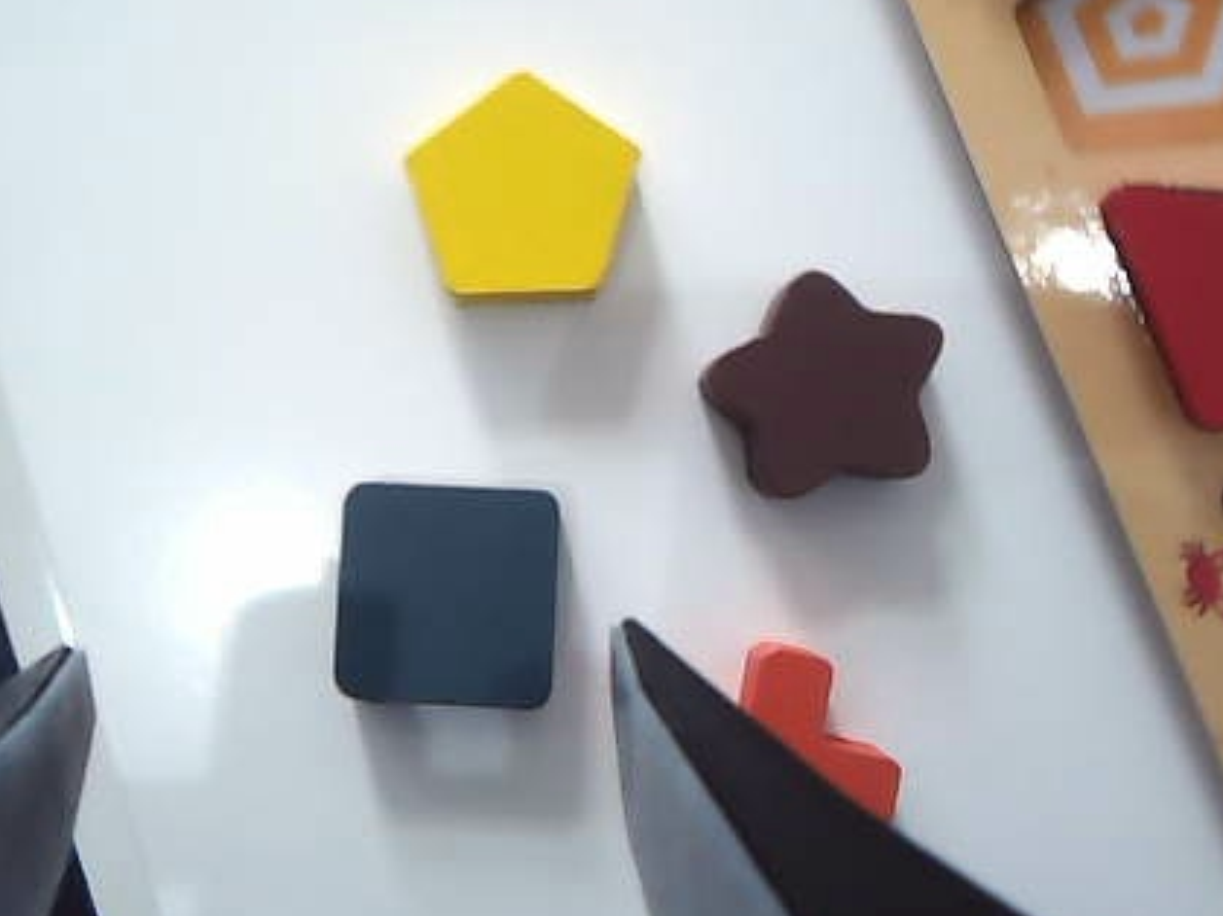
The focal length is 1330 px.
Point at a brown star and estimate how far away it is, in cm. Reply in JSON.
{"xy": [821, 395], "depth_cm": 19.4}
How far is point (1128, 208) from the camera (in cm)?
18.5
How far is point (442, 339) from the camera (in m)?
0.21
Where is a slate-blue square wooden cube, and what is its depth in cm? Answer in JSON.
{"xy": [450, 570], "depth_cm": 19.6}
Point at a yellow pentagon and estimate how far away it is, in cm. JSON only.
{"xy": [521, 179], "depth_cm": 19.9}
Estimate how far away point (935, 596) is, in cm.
20.1
